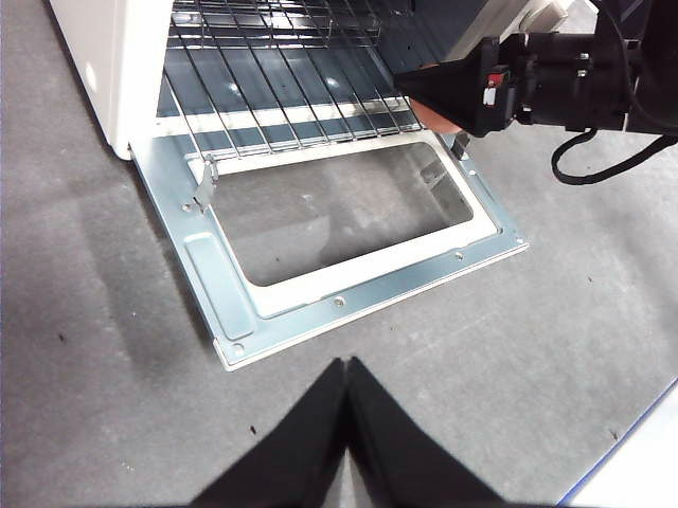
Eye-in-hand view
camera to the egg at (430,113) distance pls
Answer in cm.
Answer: ~39.6 cm
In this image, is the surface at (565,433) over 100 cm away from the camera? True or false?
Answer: false
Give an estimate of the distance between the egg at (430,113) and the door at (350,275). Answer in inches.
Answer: ~6.2 in
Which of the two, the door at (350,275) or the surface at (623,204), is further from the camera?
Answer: the surface at (623,204)
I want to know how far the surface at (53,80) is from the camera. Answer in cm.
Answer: ~36.3 cm
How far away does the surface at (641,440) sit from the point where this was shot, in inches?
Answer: ~17.4 in
